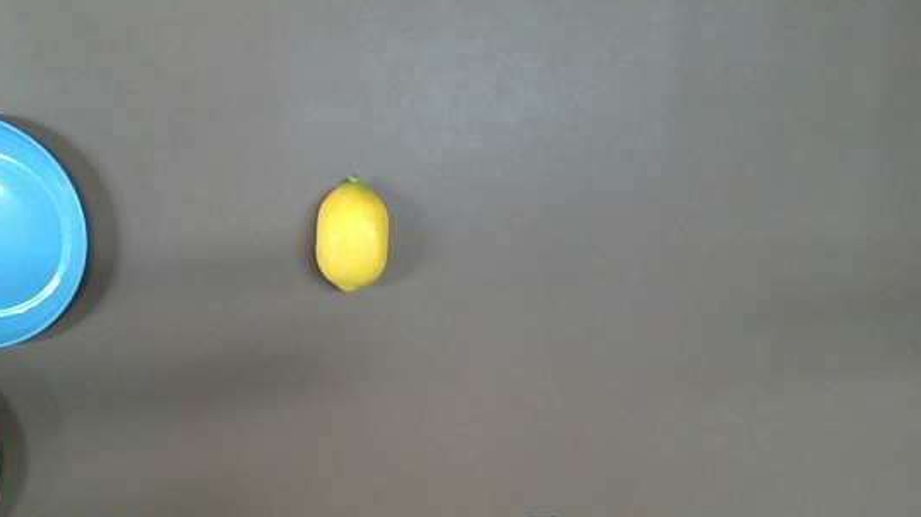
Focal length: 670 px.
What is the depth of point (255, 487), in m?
0.629
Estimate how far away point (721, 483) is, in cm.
63.2
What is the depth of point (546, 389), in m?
0.613
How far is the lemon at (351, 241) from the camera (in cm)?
55.1
